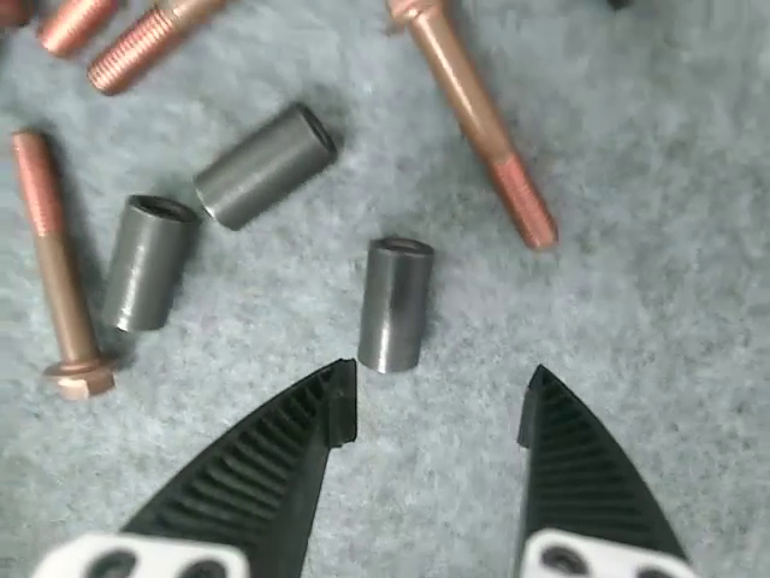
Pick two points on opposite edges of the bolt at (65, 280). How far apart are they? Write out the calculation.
True span ≈ 7.0 cm
Opposite edges: (47, 147), (82, 398)
Span in pixels = √((82 − 47)² + (398 − 147)²) = 253 px
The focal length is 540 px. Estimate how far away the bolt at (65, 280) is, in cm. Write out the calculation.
Depth = focal length × true span ÷ span in pixels = 540 × 7.0 ÷ 253 = 14.9 cm
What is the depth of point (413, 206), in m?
0.15
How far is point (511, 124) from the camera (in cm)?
14.4
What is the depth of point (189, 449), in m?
0.18
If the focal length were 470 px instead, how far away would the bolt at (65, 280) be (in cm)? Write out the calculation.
Depth = focal length × true span ÷ span in pixels = 470 × 7.0 ÷ 253 = 13.0 cm
